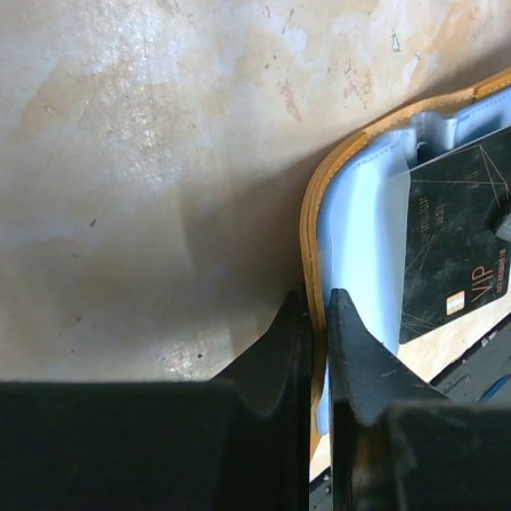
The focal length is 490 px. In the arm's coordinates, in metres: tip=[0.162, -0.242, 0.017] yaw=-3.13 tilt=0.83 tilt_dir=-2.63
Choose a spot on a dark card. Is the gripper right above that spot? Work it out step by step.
Dark card: at (461, 186)
Where the gripper would land: (303, 291)
Gap right in the image ≈ 0.057 m
Gap up in the image ≈ 0.023 m
Image right, in the arm's axes = (cos(yaw), sin(yaw)) = (cos(-3.13), sin(-3.13)) = (-1.000, -0.012)
Image up, in the arm's axes = (-sin(yaw), cos(yaw)) = (0.012, -1.000)
Move = gap right × image right + gap up × image up = 0.057 × (-1.000, -0.012) + 0.023 × (0.012, -1.000) = (-0.057, -0.024) m
New position = tip + move = (0.162, -0.242) + (-0.057, -0.024) = (0.105, -0.266) m
Length of the move = √((-0.057)² + (-0.024)²) = 0.062 m
Lined up (within 0.02 m)? 0.062 ≥ 0.02, so no
